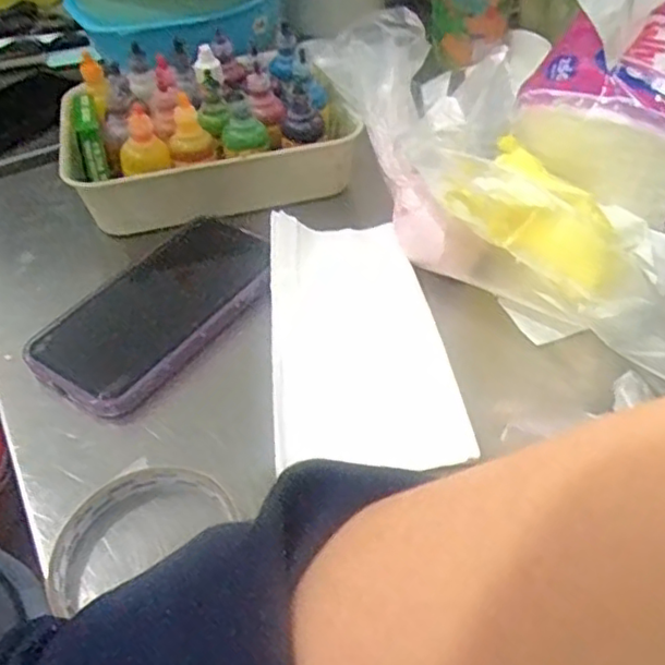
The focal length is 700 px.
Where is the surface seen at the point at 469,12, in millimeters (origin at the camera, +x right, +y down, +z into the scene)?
(110, -257, 563)

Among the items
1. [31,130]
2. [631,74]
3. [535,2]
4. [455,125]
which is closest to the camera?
[455,125]

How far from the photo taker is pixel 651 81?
0.398m

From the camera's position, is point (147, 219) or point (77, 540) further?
point (147, 219)

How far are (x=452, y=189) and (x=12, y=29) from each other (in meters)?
0.523

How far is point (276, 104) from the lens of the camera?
0.478 meters

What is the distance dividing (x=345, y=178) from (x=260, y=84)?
0.085 meters

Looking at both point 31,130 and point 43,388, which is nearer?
point 43,388

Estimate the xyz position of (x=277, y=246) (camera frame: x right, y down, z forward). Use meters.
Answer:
(-0.033, -0.051, 0.417)

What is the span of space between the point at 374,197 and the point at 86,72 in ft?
0.720

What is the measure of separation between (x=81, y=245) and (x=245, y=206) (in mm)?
125

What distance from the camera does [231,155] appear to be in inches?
18.26

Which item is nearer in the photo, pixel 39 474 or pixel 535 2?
pixel 39 474

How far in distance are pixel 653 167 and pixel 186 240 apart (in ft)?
0.957

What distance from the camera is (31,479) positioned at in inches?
13.62

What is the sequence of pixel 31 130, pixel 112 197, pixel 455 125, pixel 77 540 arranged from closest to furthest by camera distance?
pixel 77 540, pixel 455 125, pixel 112 197, pixel 31 130

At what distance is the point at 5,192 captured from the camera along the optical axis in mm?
511

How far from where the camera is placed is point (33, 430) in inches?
14.43

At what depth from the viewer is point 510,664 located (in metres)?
0.078

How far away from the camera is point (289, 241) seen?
1.404ft

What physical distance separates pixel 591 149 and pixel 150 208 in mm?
278

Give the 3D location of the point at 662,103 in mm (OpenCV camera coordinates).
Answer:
(186, -129, 394)

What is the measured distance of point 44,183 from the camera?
524mm
